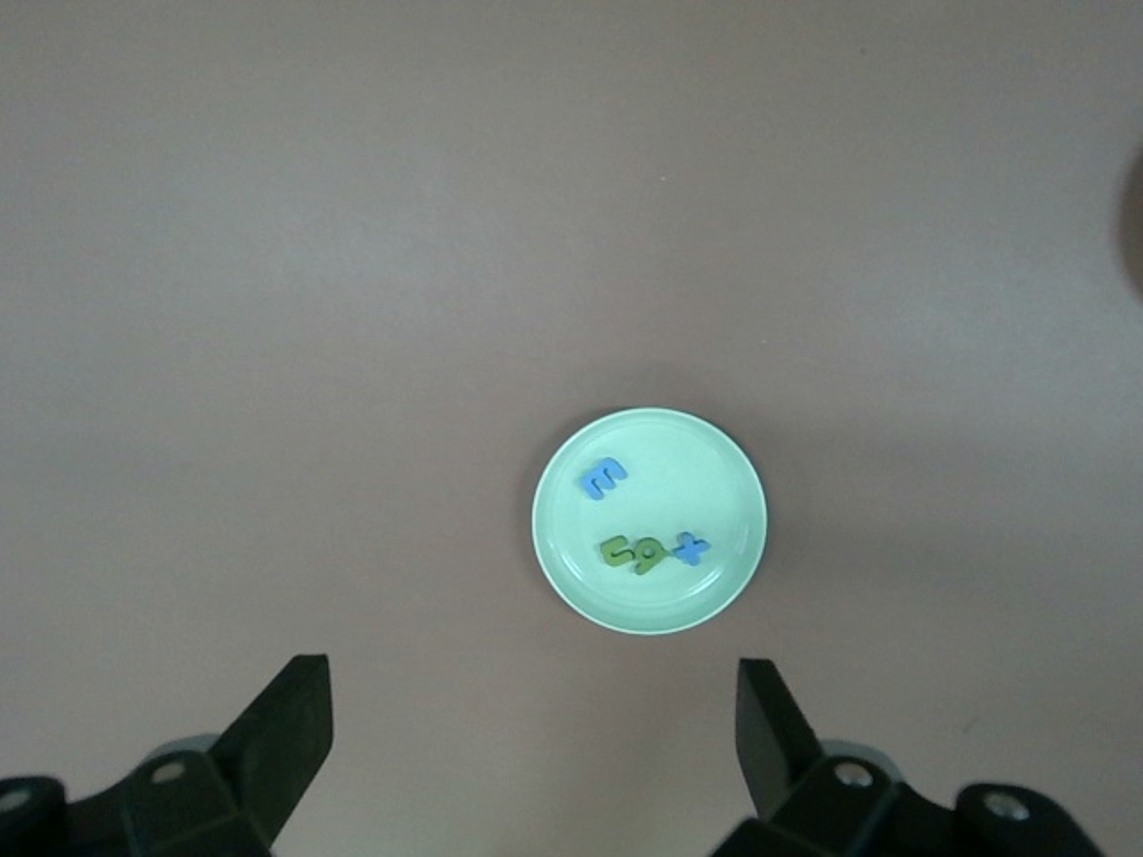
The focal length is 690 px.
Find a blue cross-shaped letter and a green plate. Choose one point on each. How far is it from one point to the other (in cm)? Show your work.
Blue cross-shaped letter: at (692, 549), depth ≈ 61.0 cm
Green plate: at (649, 509), depth ≈ 61.2 cm
Gap across the image ≈ 5.1 cm
Depth gap = 61.2 − 61.0 = 0.2 cm
Total distance = √(gap across the image² + depth gap²) = √(5.1² + 0.2²) = 5.1 cm
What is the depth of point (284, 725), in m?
0.127
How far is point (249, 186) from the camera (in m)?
0.583
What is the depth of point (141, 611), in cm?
64.2
